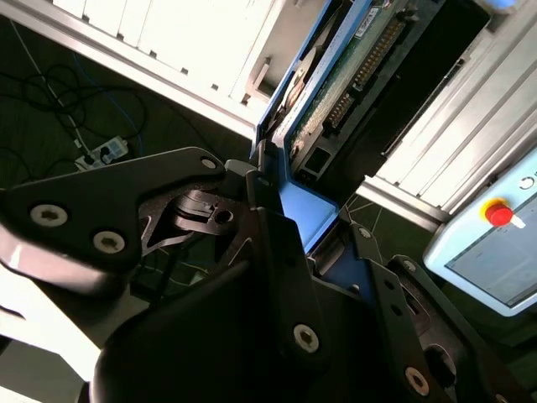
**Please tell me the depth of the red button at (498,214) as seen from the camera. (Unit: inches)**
The camera is 16.8in from the red button at (498,214).

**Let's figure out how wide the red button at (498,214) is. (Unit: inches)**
Roughly 1.3in.

